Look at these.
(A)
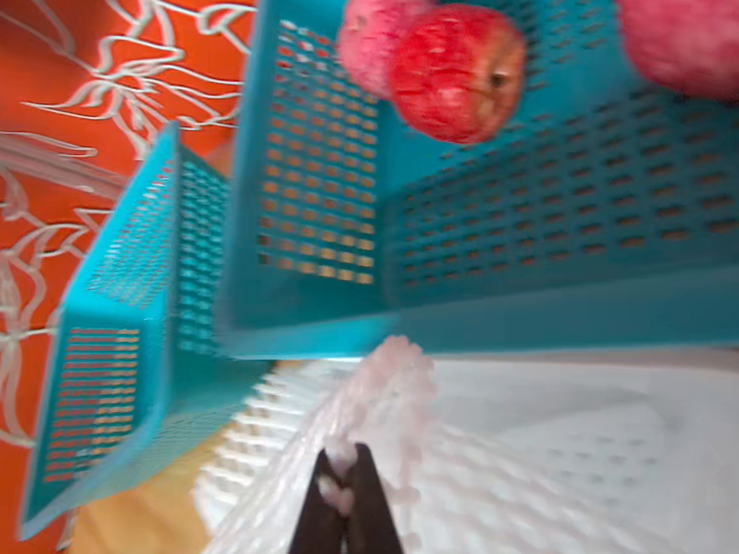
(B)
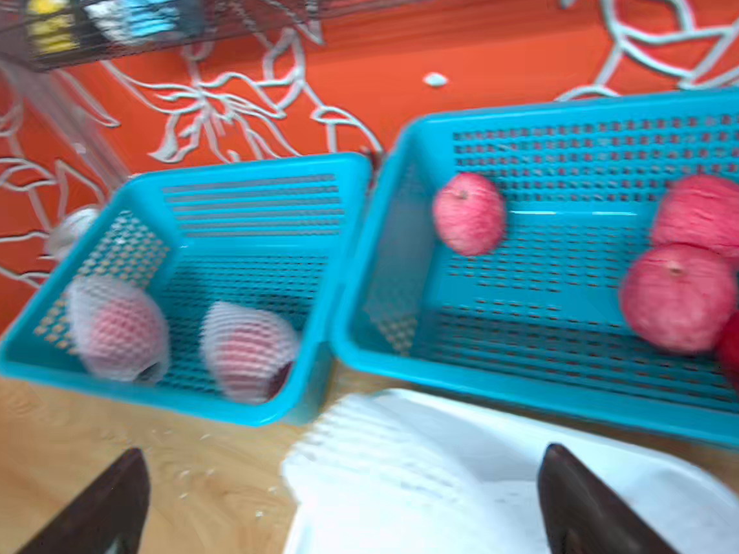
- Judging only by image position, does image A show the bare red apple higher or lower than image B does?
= higher
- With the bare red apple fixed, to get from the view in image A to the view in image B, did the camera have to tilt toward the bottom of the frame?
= no
